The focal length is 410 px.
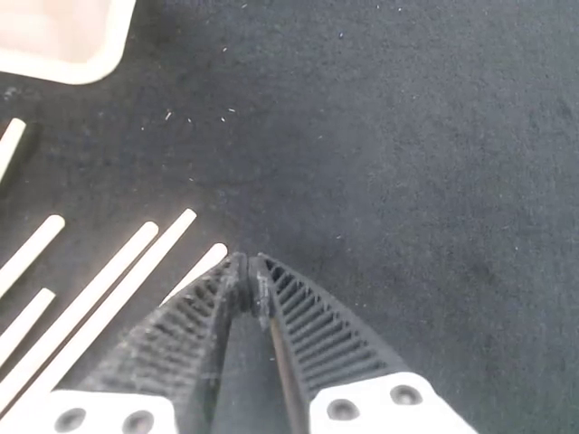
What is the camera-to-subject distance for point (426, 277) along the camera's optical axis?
0.167m

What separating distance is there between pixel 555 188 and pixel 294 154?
0.121 metres

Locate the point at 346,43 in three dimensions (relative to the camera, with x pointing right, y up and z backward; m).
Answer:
(0.029, 0.079, -0.194)

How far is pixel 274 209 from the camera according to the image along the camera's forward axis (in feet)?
0.545

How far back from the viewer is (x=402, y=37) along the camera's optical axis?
7.87 inches

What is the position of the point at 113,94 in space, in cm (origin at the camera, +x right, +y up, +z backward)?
(-7.0, 4.8, -16.9)

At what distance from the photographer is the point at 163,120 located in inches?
6.66

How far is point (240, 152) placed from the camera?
17.1 centimetres

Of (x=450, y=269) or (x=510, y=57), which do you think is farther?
(x=510, y=57)

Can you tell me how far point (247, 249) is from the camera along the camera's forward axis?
0.160 metres

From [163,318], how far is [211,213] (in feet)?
0.221

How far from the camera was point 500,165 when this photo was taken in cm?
18.8

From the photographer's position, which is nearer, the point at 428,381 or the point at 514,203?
the point at 428,381

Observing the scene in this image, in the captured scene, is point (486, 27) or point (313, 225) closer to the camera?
point (313, 225)

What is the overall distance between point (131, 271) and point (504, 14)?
0.720 ft

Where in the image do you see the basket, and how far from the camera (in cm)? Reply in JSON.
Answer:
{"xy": [63, 37], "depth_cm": 16.9}

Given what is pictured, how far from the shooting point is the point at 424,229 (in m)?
0.173

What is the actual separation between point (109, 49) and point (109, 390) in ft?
0.470
